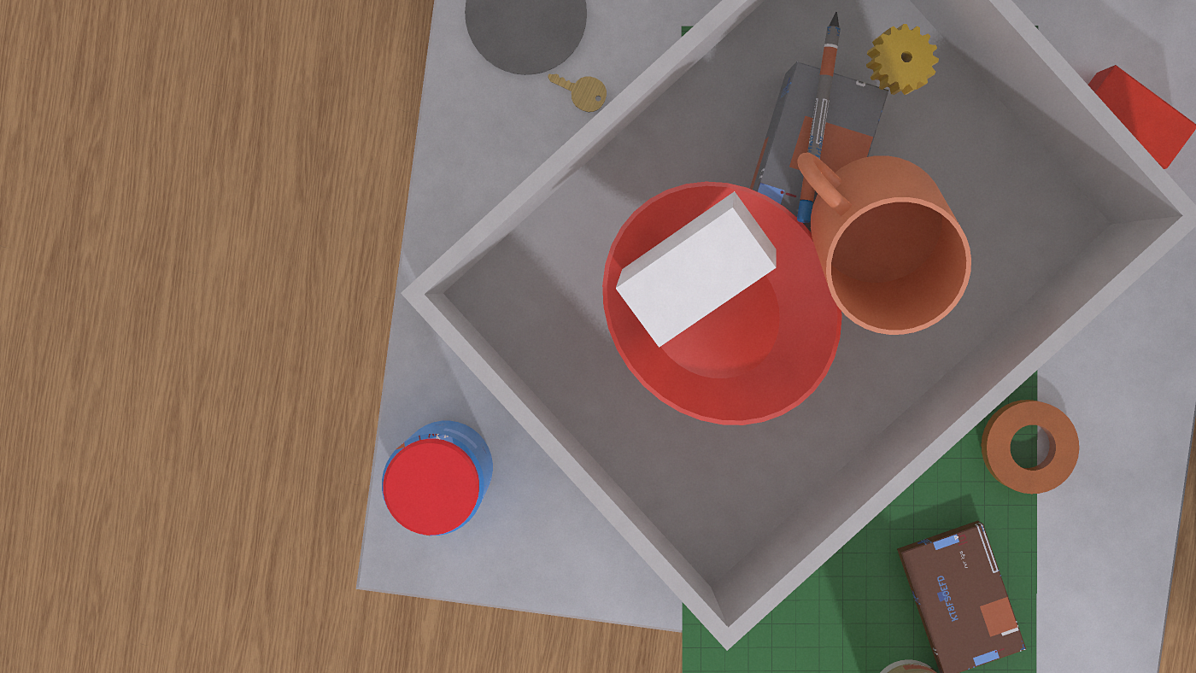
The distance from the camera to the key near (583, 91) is 1.39 m.
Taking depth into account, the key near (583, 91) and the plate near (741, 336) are 0.22 m apart.
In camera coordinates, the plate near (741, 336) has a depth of 1.30 m.
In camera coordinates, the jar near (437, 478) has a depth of 1.25 m.
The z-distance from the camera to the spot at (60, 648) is 2.03 m.
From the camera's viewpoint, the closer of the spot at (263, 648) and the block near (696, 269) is the block near (696, 269).
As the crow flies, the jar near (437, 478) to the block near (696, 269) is 0.21 m.
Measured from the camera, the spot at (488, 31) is 1.39 m away.
